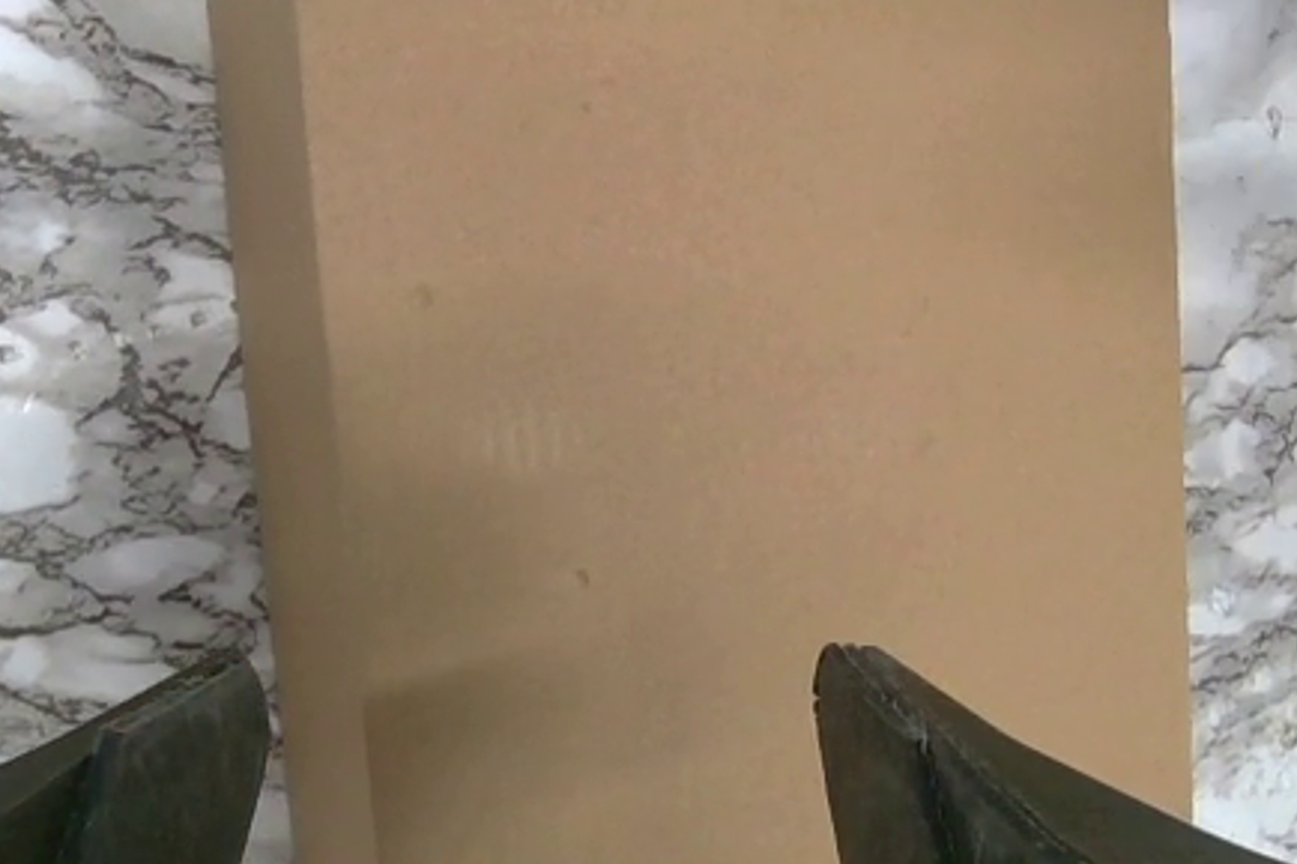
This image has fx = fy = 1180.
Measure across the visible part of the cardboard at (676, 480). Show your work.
True size ≈ 18.6 cm
Edge pixels: (265, 501), (1178, 456)
Size in pixels = √((1178 - 265)² + (501 - 456)²) = 914 px
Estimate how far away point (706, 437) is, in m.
0.20
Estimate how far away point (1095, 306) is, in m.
0.23
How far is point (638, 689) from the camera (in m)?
0.19
